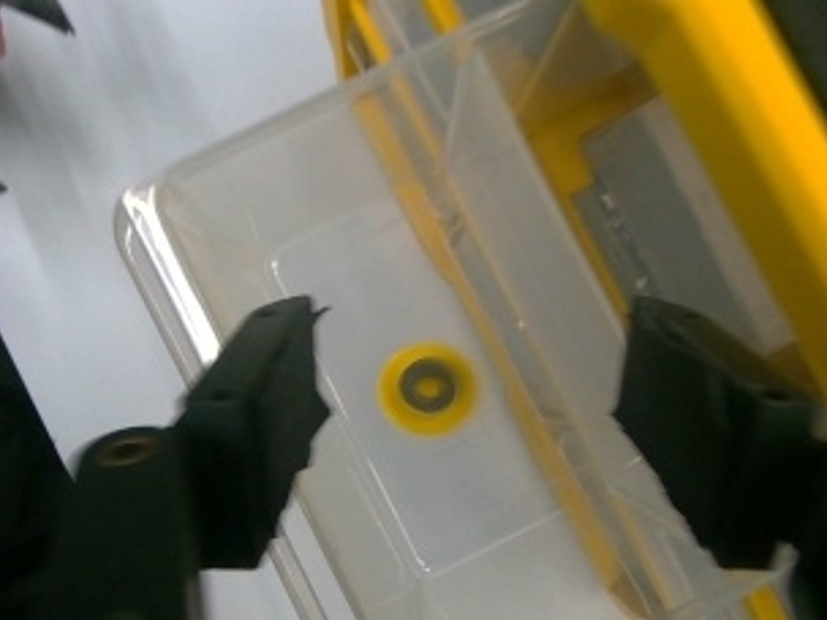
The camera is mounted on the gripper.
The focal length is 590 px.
The width of the yellow disc at pixel 425,387 is 6.4 centimetres.
